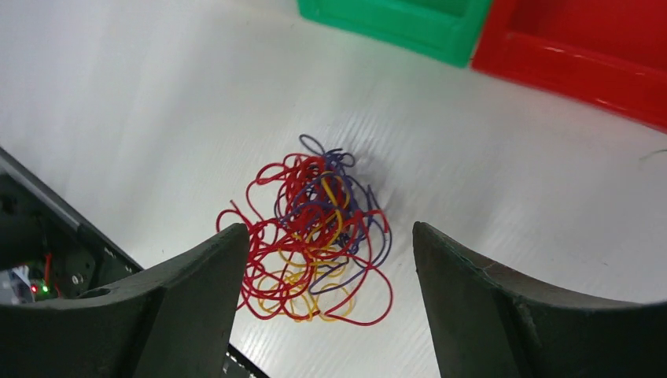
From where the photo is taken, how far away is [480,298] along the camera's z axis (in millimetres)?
81

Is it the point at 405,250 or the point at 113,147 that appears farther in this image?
the point at 113,147

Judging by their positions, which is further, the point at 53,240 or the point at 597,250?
the point at 53,240

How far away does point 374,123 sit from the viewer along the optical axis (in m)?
0.255

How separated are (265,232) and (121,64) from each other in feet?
0.755

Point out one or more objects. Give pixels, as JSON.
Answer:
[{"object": "cables", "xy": [315, 198]}]

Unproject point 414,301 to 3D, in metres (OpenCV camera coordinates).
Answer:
(0.063, 0.084, 0.256)

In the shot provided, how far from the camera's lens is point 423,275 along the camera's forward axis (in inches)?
5.17

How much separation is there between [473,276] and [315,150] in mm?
201

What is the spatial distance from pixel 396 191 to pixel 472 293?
171 mm

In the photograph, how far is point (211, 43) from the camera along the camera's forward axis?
300 mm

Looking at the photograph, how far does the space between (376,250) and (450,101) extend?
0.121 meters

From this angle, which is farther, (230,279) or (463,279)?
(230,279)

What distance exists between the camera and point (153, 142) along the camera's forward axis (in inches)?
13.14

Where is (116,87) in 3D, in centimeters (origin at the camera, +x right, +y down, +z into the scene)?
(-22.0, -10.5, 34.5)

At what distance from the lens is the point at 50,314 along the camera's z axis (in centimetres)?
4.6

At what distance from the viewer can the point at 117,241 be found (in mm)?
365

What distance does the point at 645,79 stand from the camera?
162 millimetres
